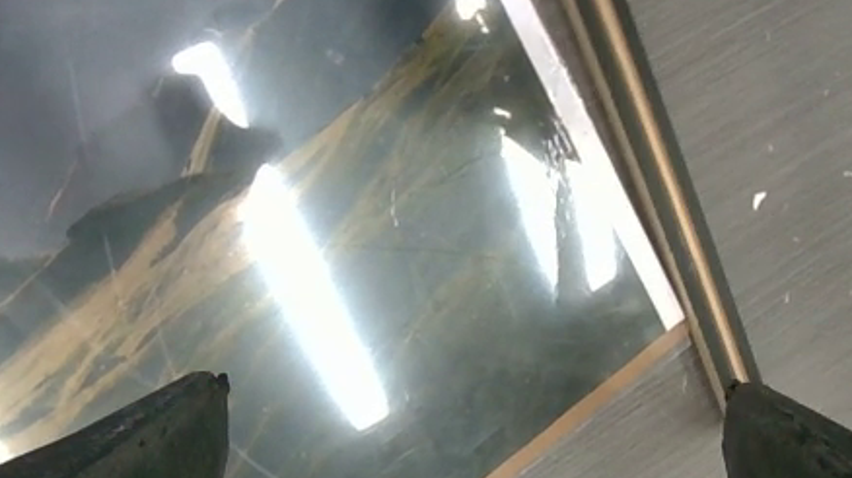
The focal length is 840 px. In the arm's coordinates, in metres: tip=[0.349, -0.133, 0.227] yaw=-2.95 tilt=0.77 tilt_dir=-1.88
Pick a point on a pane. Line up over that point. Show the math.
Pane: at (117, 133)
Where the gripper would land: (259, 225)
Gap right in the picture ≈ -0.049 m
Gap up in the picture ≈ 0.038 m
Picture right, in the arm's axes = (cos(yaw), sin(yaw)) = (cos(-2.95), sin(-2.95)) = (-0.982, -0.190)
Picture up, in the arm's axes = (-sin(yaw), cos(yaw)) = (0.190, -0.982)
Move = gap right × picture right + gap up × picture up = -0.049 × (-0.982, -0.190) + 0.038 × (0.190, -0.982) = (0.055, -0.028) m
New position = tip + move = (0.349, -0.133) + (0.055, -0.028) = (0.404, -0.161) m
Distance to move = √(0.055² + (-0.028)²) = 0.062 m
Already lined up (within 0.02 m)? 0.062 ≥ 0.02, so no
